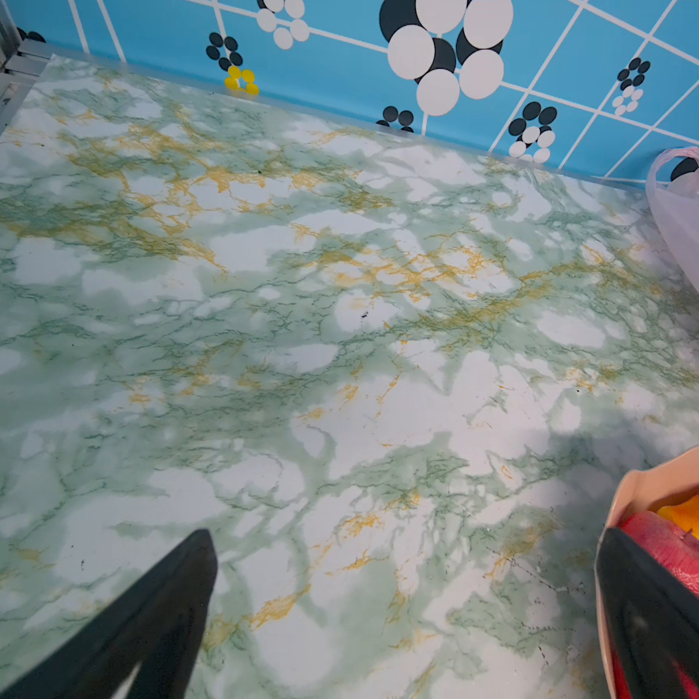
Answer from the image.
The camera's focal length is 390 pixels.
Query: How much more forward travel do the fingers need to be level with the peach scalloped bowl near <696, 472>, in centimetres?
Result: 17.2 cm
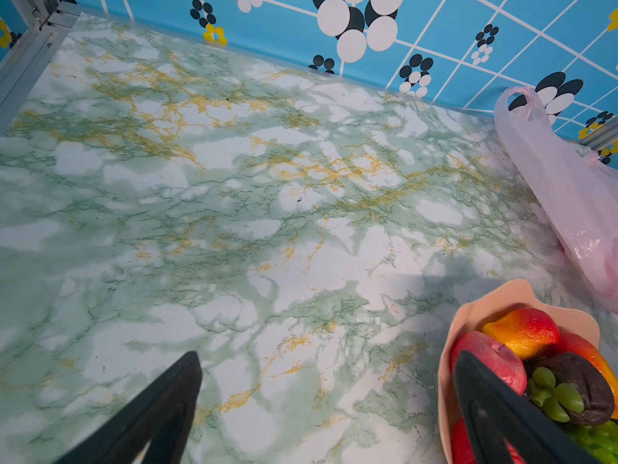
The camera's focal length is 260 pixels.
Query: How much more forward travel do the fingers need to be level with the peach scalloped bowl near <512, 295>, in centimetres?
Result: 16.6 cm
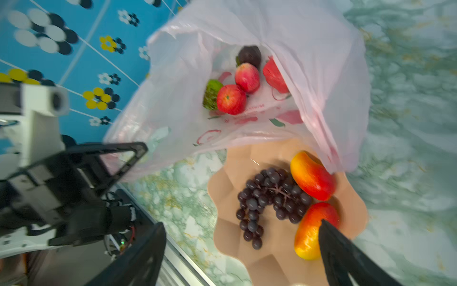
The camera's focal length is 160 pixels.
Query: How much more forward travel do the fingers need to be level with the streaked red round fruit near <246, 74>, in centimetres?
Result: 32.5 cm
